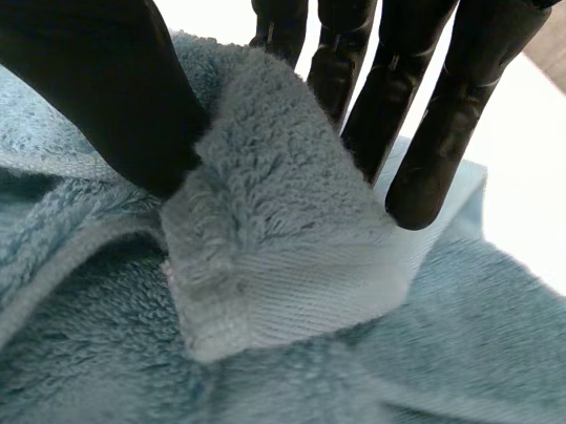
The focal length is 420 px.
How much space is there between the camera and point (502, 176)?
0.427m

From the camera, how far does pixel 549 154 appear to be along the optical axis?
491mm

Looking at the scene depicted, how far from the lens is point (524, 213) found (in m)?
0.403

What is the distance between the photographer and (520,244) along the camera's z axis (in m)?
0.375

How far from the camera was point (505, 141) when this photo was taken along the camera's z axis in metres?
0.471

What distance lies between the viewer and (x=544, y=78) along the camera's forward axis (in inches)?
24.58
